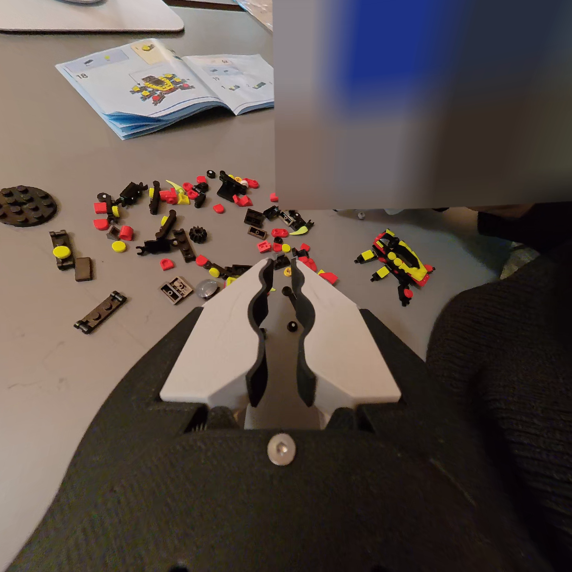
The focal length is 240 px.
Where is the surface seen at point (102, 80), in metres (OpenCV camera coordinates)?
(-0.167, -0.187, 0.218)

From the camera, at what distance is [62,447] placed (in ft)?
0.39

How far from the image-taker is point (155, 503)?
0.04 metres

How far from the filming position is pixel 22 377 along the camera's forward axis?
12.4 centimetres

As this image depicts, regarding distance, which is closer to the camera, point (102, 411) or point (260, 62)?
point (102, 411)

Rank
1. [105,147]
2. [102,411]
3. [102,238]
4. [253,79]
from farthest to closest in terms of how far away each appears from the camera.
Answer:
1. [253,79]
2. [105,147]
3. [102,238]
4. [102,411]

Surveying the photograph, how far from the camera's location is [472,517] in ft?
0.14

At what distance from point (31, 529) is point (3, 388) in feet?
0.21

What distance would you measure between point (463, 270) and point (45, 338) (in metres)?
0.39

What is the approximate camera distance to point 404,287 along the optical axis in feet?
0.78

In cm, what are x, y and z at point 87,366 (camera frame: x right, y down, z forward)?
(-11.1, 4.5, 13.5)

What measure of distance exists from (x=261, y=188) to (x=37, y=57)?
0.756 feet

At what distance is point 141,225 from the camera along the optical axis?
0.18 metres

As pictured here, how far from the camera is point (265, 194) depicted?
0.24m

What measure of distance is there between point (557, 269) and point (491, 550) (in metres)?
0.25

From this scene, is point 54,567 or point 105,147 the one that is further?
point 105,147

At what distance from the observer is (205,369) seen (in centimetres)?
7.1
